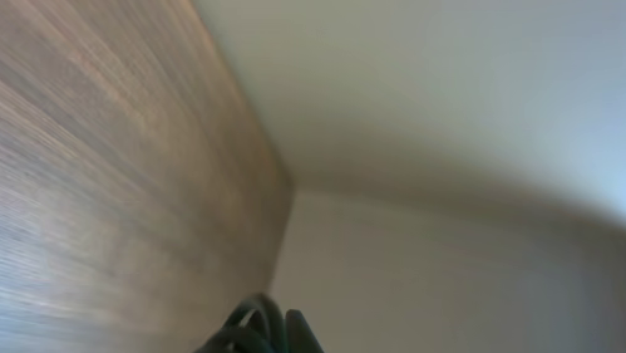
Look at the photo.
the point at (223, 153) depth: 635 mm
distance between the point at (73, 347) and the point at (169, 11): 373 mm
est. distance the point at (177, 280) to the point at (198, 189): 132 mm
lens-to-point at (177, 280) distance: 553 mm
